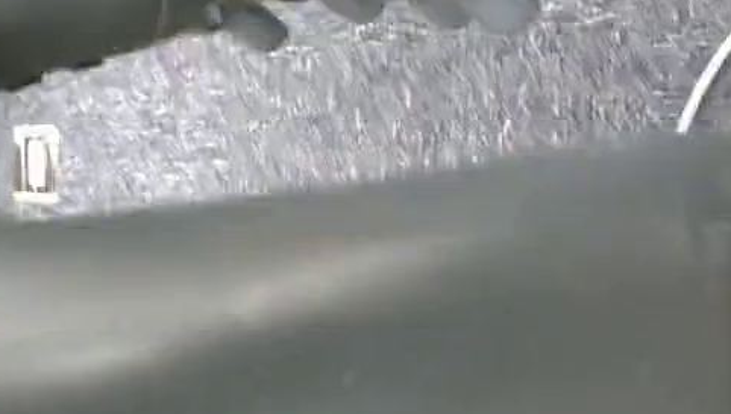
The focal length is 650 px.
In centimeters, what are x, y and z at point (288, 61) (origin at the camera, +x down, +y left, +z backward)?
(-13.5, 7.2, -59.3)

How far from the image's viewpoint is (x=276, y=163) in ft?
2.003

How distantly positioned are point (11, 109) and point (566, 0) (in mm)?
694

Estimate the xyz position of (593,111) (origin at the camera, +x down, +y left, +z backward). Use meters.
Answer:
(-0.069, -0.162, -0.465)

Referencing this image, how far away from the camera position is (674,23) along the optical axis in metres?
0.430

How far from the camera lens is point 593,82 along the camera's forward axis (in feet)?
1.517

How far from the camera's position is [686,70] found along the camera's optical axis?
431 mm

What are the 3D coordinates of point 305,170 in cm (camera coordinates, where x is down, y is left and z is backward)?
(-3.4, 5.6, -59.6)

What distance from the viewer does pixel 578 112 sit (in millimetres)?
470

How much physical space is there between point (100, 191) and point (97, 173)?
21 millimetres

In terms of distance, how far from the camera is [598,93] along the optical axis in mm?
462

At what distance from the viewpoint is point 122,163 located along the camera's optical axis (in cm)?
71.4

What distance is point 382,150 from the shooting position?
0.556m

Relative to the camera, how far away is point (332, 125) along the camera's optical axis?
0.577m
